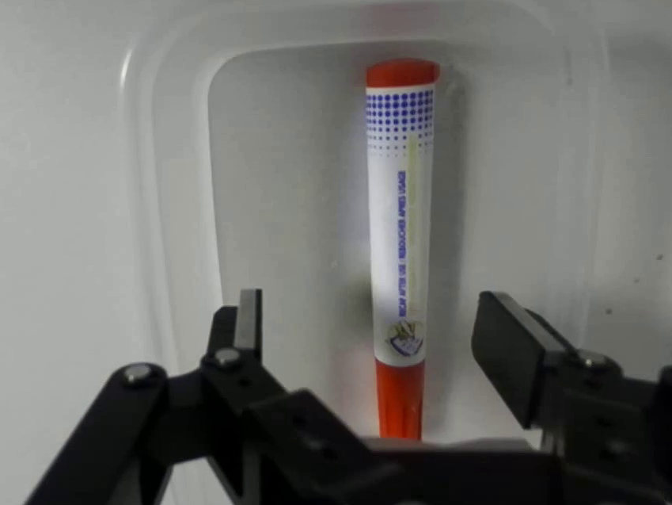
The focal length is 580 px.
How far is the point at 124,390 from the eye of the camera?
0.11m

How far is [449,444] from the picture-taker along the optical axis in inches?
9.22

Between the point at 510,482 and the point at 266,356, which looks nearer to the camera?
the point at 510,482

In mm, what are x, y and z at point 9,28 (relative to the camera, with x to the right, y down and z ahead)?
(-99, -68, 167)

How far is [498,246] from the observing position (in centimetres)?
21.0

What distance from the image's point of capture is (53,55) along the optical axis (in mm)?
171

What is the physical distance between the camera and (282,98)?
0.18 meters

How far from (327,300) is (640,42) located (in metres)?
0.13

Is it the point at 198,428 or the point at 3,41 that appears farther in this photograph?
the point at 3,41

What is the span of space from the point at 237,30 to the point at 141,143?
4.7cm

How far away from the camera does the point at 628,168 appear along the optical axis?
20.7 cm

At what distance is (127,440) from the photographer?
9.4 centimetres

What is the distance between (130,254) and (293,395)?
0.11 metres

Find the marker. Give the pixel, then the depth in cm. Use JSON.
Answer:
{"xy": [400, 222], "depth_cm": 19.0}

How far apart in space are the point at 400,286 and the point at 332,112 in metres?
0.06

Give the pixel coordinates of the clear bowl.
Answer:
(180, 175)

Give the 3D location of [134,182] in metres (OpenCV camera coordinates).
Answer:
(-0.067, -0.023, 0.186)

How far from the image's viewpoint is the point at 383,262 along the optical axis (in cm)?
19.8
